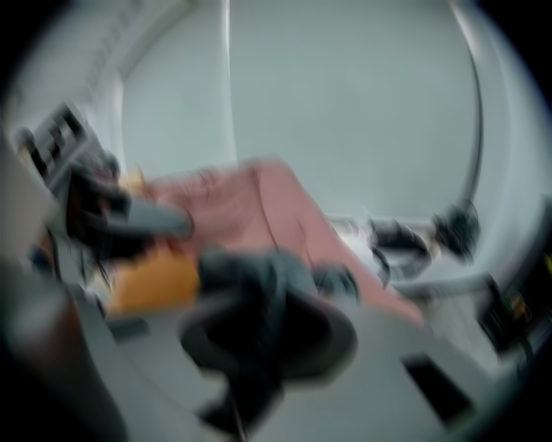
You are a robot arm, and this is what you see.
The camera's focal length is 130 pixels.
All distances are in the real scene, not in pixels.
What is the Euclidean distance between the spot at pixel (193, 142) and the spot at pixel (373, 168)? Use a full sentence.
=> The 3D distance between the spot at pixel (193, 142) and the spot at pixel (373, 168) comes to 109.9 cm.
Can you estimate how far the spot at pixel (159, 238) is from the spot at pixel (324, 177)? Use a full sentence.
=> In the real scene, the spot at pixel (324, 177) and the spot at pixel (159, 238) are separated by 72.3 cm, point to point.
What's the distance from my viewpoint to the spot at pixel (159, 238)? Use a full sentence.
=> The spot at pixel (159, 238) is at a depth of 12.9 cm.
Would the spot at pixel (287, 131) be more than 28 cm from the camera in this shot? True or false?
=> true
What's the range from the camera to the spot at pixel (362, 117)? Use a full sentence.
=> From where the picture was taken, the spot at pixel (362, 117) is about 46.2 cm away.
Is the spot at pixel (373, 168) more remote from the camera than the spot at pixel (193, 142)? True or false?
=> false
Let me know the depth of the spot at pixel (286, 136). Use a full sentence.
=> From the lens, the spot at pixel (286, 136) is about 60.4 cm away.
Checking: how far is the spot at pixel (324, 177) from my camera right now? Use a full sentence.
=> The z-distance from the camera to the spot at pixel (324, 177) is 66.0 cm.
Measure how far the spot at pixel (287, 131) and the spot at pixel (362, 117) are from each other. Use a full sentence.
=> The distance from the spot at pixel (287, 131) to the spot at pixel (362, 117) is 38.6 cm.
